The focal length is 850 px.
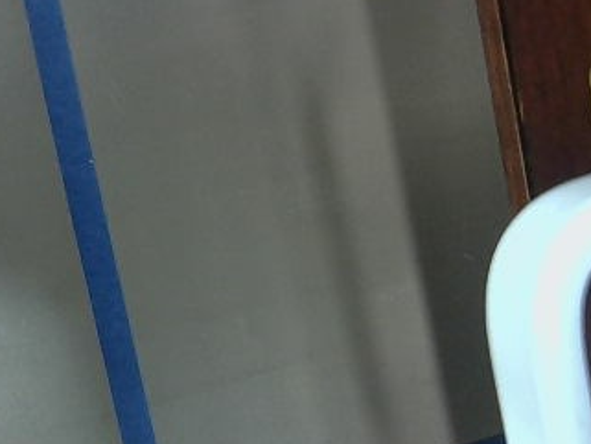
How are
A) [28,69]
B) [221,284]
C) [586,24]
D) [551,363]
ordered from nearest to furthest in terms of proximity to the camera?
[551,363] → [586,24] → [28,69] → [221,284]

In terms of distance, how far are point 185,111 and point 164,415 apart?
9.5 cm

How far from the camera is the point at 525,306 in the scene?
0.14 metres

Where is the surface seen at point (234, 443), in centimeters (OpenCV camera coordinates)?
(-2.0, 7.1, 27.3)

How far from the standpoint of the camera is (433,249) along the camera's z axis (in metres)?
0.29

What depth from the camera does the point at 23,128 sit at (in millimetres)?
246

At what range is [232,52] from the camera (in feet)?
0.87

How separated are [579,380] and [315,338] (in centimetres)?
14.9

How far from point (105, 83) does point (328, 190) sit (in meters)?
0.08

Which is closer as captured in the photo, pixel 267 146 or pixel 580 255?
pixel 580 255

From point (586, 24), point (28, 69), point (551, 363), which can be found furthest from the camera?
point (28, 69)

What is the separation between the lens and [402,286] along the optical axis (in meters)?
0.29

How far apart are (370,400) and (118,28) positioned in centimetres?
14.5

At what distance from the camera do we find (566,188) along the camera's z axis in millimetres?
145

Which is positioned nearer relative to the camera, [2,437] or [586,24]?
[586,24]

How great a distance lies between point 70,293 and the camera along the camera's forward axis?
0.25 m

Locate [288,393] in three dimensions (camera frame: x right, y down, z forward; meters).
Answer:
(-0.002, 0.056, 0.278)

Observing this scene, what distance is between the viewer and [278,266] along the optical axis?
27.4 centimetres

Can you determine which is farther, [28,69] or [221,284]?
[221,284]

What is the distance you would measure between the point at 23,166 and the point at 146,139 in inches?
1.47

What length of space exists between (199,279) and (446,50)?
11.2cm

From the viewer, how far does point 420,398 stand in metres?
0.29

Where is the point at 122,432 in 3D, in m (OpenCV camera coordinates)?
(-0.053, 0.065, 0.261)
